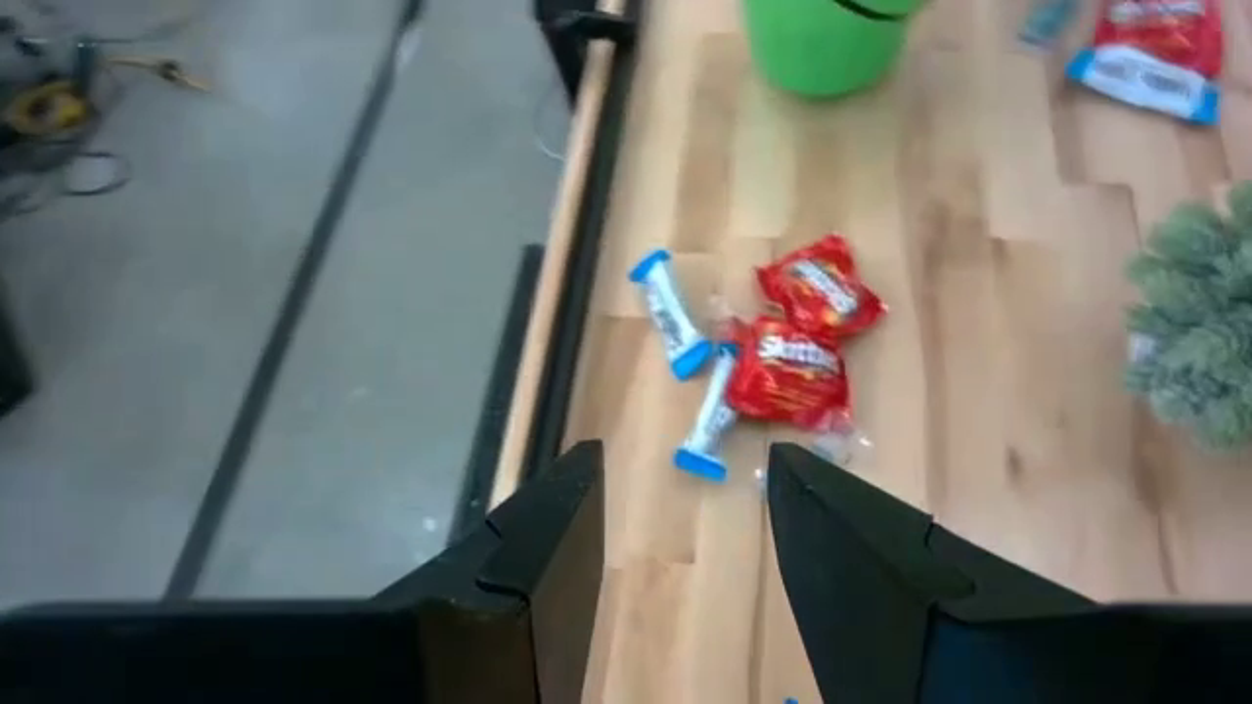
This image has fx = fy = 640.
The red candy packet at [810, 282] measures 5.5 cm across.
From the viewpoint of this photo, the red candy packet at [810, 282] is 41.8 cm away.
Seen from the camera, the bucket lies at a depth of 42.2 cm.
